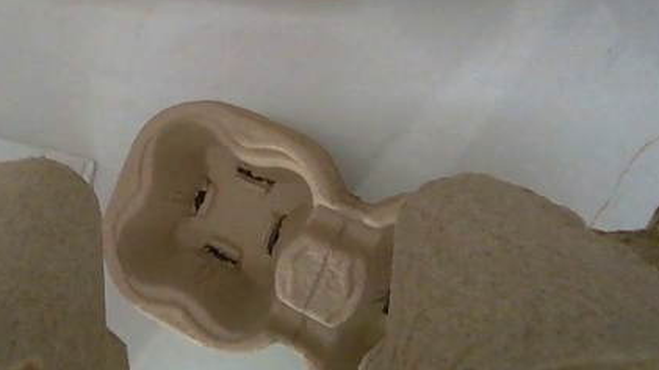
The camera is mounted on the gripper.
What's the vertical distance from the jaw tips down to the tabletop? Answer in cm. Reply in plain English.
The fingertips are 25.0 centimetres off the tabletop.
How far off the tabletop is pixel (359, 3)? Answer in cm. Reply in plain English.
Relative to the tabletop, the height of pixel (359, 3) is 0.0 centimetres.
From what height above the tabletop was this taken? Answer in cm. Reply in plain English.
The camera is 34.2 centimetres above the tabletop.
